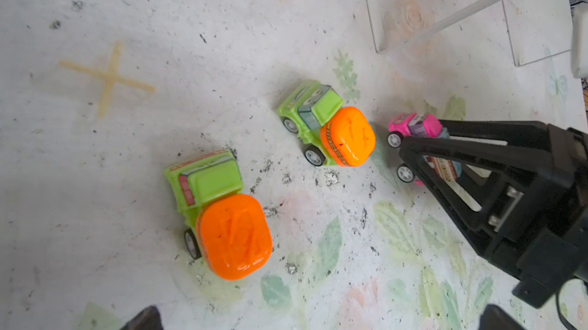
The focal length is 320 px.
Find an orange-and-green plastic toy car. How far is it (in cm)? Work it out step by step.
Location: (332, 128)
Opposite edges: (290, 93), (361, 163)
Span in the image = sqrt((361 - 290)^2 + (163 - 93)^2) = 100 px
True span ≈ 5.4 cm
Distance from the camera = focal length * true span / span in the image = 320 * 5.4 / 100 = 17.3 cm
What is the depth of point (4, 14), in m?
0.116
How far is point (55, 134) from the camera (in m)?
0.120
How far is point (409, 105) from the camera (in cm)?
26.5
